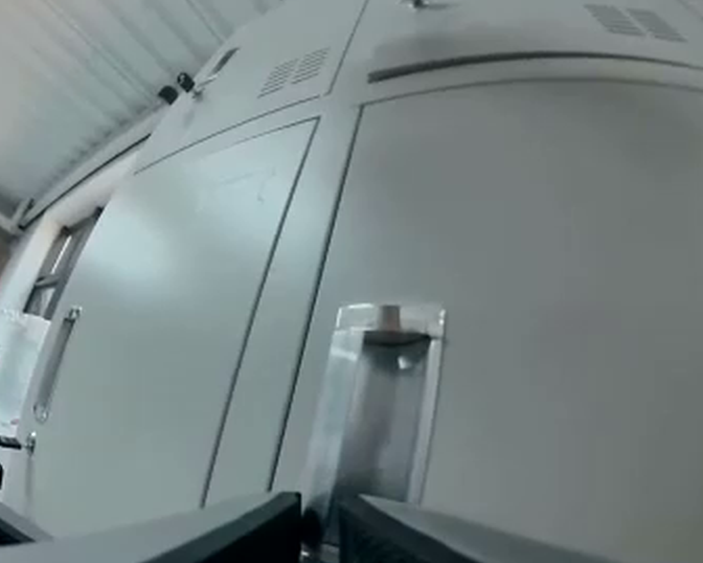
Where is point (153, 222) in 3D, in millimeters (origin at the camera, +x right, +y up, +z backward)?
(-163, 54, -237)

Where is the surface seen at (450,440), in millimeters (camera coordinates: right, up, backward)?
(32, -49, -90)

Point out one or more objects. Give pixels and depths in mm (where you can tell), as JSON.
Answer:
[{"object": "pale grey metal locker door", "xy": [635, 323]}, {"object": "shiny metal bar handle", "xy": [379, 394], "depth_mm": 115}]

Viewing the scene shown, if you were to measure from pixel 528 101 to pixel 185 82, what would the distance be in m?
0.400

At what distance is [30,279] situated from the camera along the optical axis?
256.8cm

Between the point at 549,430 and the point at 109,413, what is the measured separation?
0.732 ft

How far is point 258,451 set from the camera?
0.109 metres

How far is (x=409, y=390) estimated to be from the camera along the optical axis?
0.375 feet

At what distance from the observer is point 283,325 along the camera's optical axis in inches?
5.33

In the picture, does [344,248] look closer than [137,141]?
Yes

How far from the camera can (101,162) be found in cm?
217.5

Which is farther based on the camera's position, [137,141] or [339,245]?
[137,141]

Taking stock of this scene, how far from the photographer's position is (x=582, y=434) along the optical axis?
0.078 metres

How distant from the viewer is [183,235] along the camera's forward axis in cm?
20.6

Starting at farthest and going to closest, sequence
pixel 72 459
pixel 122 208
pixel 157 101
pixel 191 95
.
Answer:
pixel 157 101, pixel 191 95, pixel 122 208, pixel 72 459

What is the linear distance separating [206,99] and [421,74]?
0.283 m

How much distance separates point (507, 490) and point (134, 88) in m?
2.656

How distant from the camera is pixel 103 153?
2093mm
